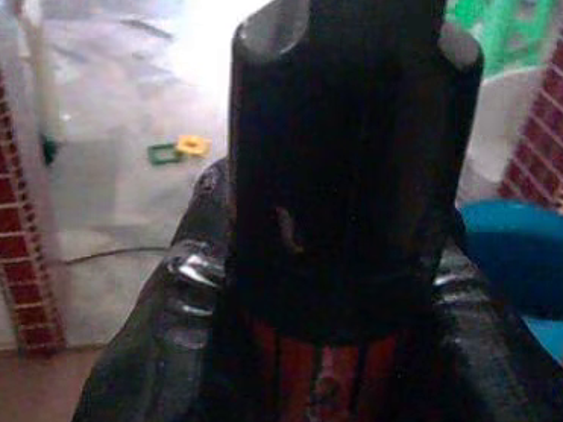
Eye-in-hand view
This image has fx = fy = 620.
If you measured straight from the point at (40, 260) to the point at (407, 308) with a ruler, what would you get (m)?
I get 0.860 meters.

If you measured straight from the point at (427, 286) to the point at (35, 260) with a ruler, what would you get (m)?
I get 0.858 meters.

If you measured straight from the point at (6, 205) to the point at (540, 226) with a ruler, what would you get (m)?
I get 0.791 meters.

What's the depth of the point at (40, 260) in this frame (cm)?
Roughly 85.1 centimeters from the viewpoint.

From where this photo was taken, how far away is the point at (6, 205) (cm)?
It's about 78.2 centimeters away.

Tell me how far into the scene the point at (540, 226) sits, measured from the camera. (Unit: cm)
Close to 99.4 centimeters.

